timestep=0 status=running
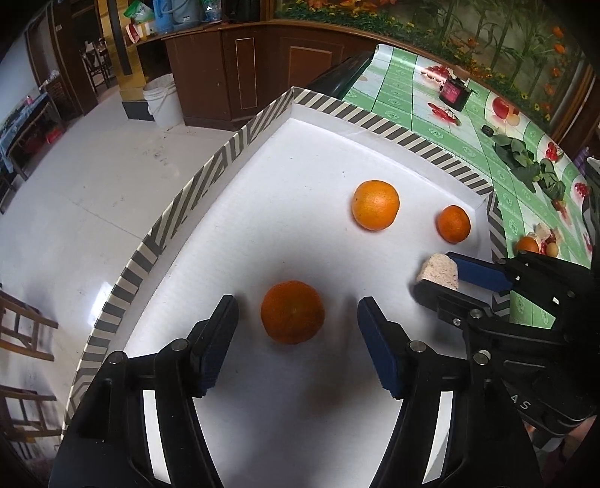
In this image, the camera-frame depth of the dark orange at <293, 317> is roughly 4.1 in.
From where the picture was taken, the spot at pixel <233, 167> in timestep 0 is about 6.0 in away.
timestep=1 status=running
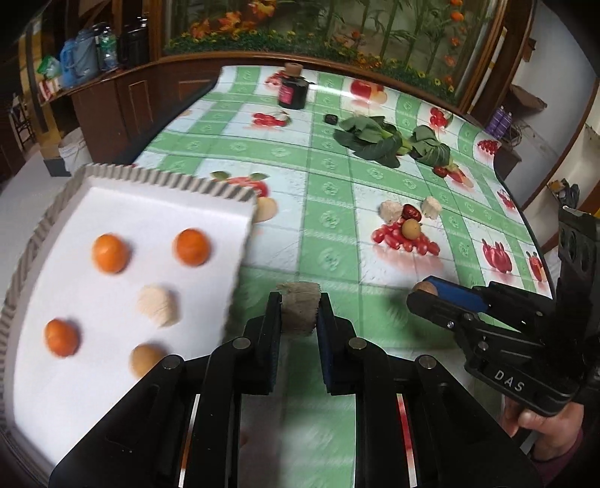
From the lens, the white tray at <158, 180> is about 7.6 in away.
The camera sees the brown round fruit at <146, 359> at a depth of 4.5 in.
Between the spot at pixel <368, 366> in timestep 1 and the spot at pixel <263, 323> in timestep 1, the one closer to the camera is the spot at pixel <368, 366> in timestep 1.
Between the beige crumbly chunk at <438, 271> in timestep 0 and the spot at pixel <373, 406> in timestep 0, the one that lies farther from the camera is the beige crumbly chunk at <438, 271> in timestep 0.
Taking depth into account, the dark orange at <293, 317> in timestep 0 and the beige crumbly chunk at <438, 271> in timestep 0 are 4.0 in apart.
